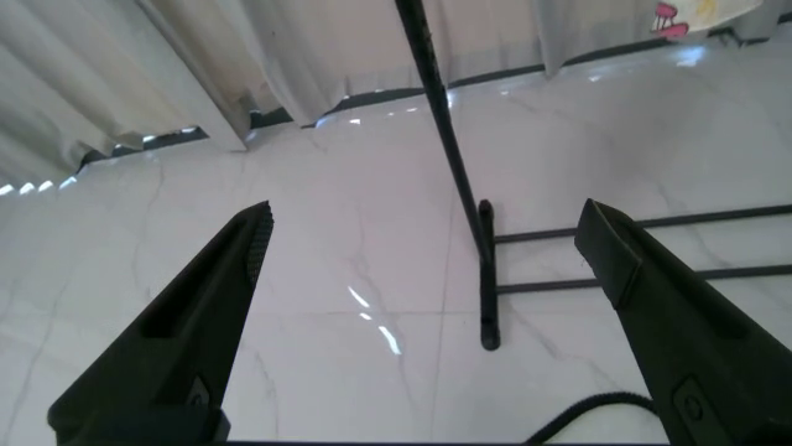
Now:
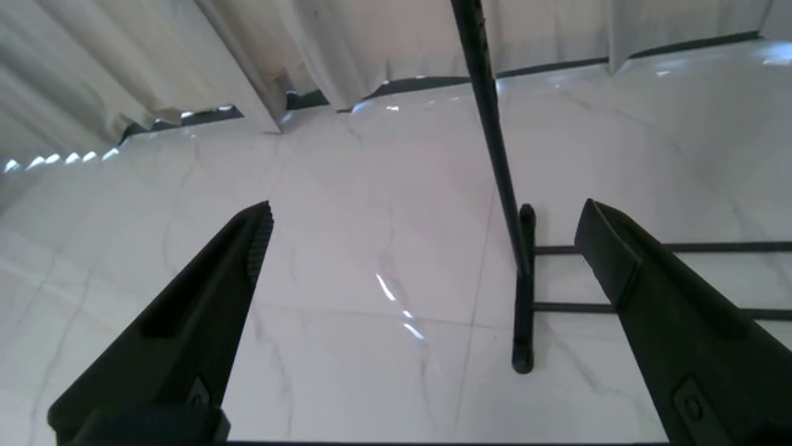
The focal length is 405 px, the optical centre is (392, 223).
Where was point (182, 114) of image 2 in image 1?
[144, 138]
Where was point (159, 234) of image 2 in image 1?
[127, 258]
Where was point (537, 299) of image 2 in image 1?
[499, 283]
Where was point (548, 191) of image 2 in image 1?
[503, 187]
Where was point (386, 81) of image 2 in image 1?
[347, 96]
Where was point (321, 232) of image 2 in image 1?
[293, 241]
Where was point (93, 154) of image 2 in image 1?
[49, 183]
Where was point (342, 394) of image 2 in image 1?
[325, 390]
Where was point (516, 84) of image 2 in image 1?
[468, 93]
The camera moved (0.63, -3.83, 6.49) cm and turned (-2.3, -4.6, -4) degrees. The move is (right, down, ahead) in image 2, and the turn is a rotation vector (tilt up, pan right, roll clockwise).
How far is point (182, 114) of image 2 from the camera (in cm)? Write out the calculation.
Same point in image 1: (144, 138)
Lens distortion: small
Without the rotation = (144, 138) rotated by (2.3, 4.6, 4) degrees = (191, 110)
Parallax in x = 191 - 182 = 9 px, too small to triangulate
Depth by eye ≈ 191.2 cm
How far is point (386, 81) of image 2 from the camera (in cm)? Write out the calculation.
Same point in image 1: (347, 96)
Lens distortion: small
Without the rotation = (347, 96) rotated by (2.3, 4.6, 4) degrees = (389, 77)
Parallax in y = 77 - 81 = -4 px, too small to triangulate
Depth by eye ≈ 150.7 cm
